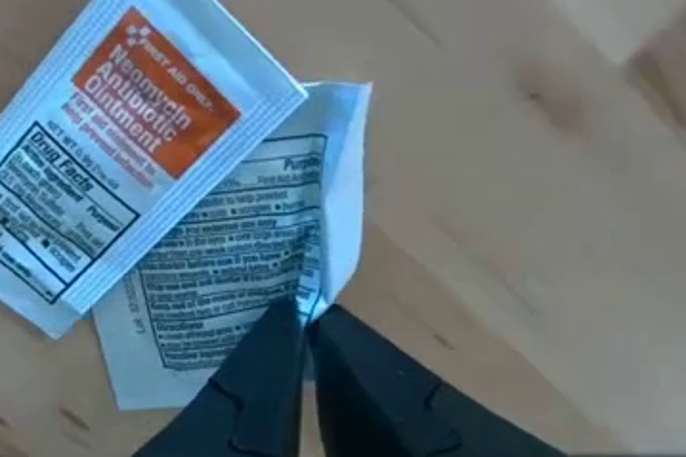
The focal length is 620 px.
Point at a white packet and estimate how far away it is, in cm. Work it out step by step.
Pixel: (155, 94)
Edges: (29, 79), (175, 225)
Size in the image = √((175 − 29)² + (225 − 79)²) = 206 px
Actual size ≈ 3.5 cm
Depth = focal length × actual size / size in the image = 620 × 3.5 / 206 = 10.5 cm
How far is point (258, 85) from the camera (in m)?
0.103
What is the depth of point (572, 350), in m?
0.125
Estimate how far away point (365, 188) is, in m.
0.114
